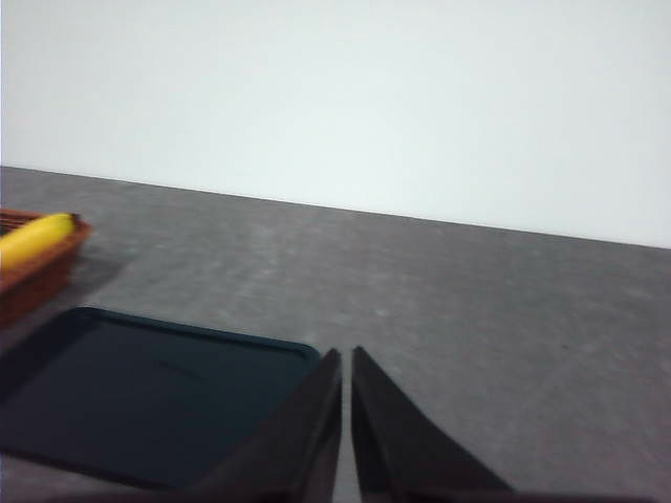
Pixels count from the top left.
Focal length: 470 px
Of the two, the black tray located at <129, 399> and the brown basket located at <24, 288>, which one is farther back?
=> The brown basket
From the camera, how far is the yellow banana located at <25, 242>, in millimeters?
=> 477 mm
